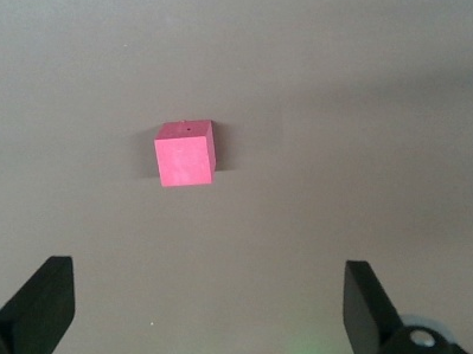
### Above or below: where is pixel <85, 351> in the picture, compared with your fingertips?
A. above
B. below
B

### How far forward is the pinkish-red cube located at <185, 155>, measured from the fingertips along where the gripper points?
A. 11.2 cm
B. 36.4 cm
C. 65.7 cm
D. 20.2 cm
B

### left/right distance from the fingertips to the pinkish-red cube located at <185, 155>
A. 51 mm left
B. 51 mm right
A

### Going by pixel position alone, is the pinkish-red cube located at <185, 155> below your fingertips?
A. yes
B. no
B

